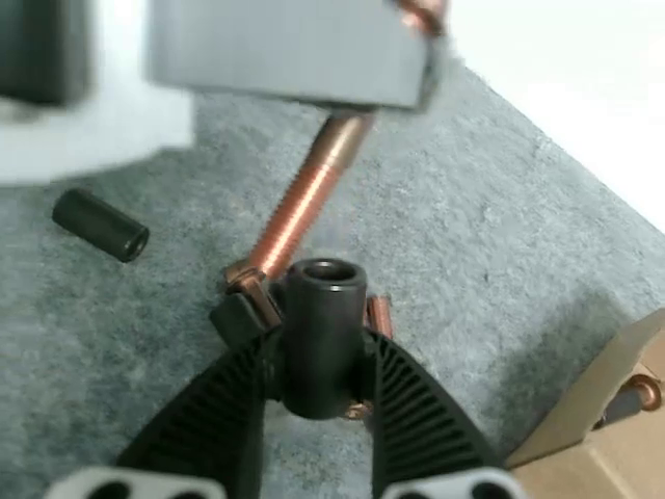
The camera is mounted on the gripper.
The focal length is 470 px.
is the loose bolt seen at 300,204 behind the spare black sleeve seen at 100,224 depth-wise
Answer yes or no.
No.
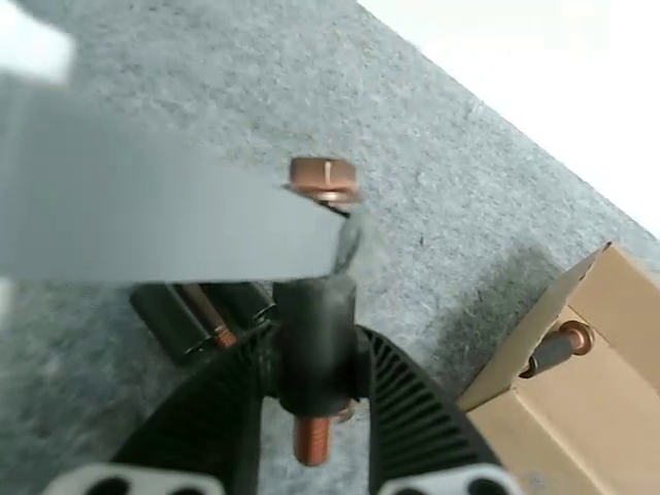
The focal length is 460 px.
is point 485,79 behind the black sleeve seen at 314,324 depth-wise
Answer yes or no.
Yes.
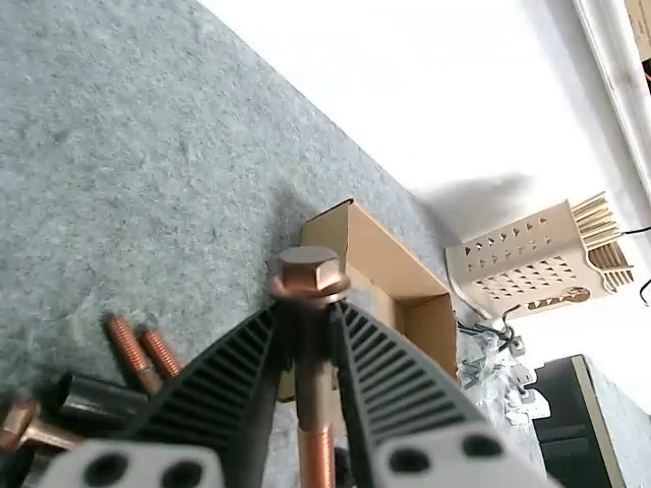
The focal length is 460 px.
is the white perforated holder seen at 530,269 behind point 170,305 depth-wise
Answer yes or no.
Yes.
